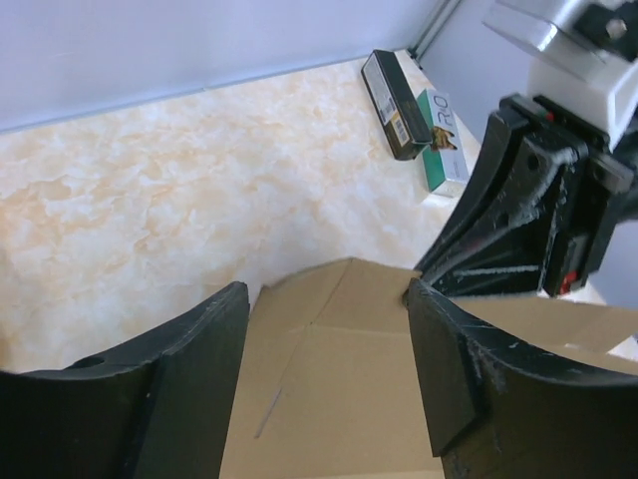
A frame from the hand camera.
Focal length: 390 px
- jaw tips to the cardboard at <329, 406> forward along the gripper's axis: 1.2 centimetres.
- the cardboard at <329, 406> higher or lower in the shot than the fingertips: Lower.
